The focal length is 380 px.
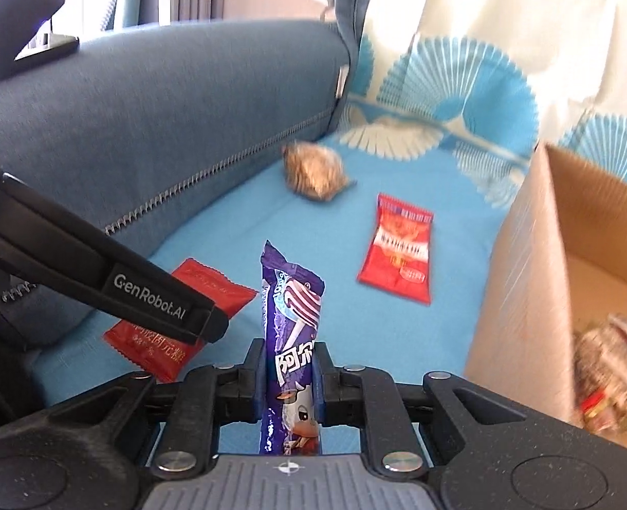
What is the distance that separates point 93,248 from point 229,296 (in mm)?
125

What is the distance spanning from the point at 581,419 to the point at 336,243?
0.845 feet

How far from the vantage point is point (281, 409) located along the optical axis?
0.12 m

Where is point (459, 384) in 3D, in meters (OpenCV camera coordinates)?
(0.036, 0.032, 0.086)

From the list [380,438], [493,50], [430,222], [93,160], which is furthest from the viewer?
[493,50]

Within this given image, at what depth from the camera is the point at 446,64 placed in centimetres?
52.3

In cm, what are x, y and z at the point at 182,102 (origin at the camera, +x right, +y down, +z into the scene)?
(-11.0, -13.1, 29.6)

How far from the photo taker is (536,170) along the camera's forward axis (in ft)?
0.93

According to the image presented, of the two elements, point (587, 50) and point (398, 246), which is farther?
point (587, 50)

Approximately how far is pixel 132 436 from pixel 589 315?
37.1 cm

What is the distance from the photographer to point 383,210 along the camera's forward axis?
15.64 inches

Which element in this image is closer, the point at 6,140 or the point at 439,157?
the point at 6,140

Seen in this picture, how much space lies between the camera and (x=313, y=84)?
0.49 m

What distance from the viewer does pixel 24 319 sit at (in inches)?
7.74

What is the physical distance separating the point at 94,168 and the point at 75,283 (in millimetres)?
186

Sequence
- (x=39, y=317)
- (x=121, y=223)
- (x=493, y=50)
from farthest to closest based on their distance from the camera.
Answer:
(x=493, y=50) > (x=121, y=223) > (x=39, y=317)

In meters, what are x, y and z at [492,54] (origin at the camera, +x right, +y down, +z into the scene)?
(0.284, -0.312, 0.495)

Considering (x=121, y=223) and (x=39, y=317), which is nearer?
(x=39, y=317)

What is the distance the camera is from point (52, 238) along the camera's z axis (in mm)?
83

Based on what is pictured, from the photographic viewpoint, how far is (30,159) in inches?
7.42

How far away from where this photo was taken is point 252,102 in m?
0.38

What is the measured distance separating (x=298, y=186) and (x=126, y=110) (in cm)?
20.5
